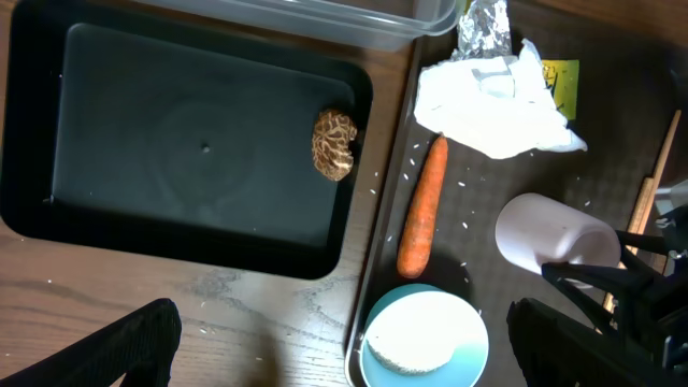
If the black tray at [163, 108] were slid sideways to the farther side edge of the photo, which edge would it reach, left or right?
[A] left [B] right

B

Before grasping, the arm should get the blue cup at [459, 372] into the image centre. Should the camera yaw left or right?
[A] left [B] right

B

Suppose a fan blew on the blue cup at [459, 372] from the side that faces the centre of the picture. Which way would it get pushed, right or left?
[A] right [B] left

A

